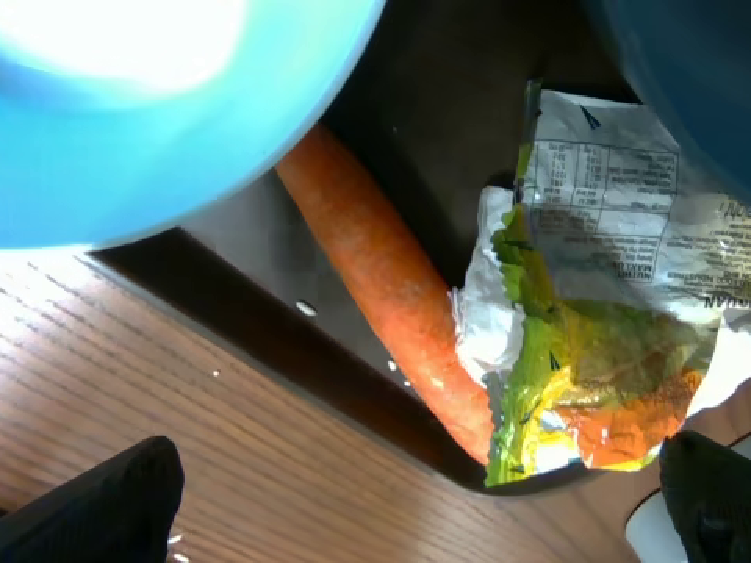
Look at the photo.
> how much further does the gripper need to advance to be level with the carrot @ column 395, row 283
4.1 centimeters
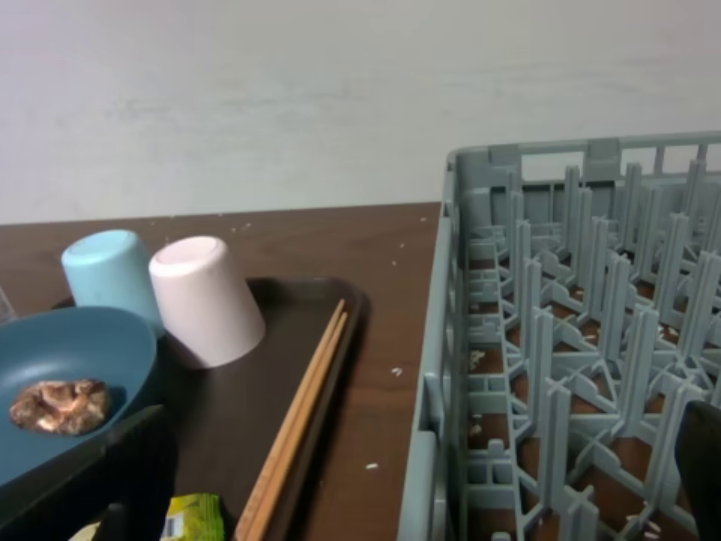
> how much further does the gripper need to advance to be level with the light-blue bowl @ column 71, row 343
23.8 centimeters
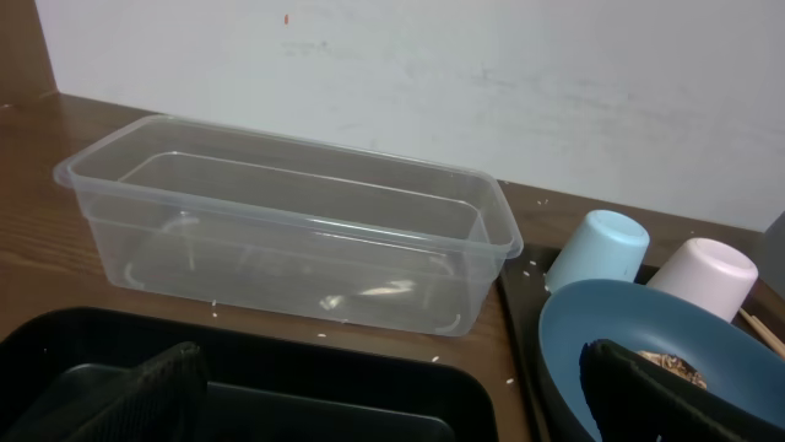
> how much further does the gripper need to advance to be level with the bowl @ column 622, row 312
20.1 centimeters
